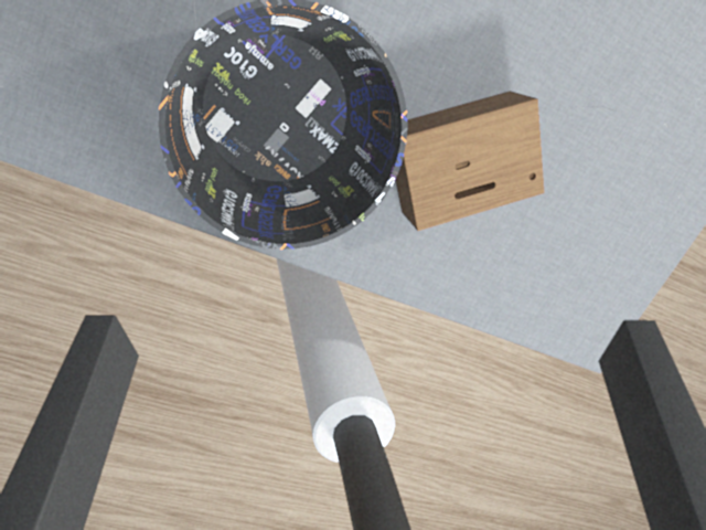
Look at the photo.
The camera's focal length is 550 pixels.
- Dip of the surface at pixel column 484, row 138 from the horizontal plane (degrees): 0
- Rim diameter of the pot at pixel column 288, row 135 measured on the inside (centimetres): 16
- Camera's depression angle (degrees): 63
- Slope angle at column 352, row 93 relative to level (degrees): 63
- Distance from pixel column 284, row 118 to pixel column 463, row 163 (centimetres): 16
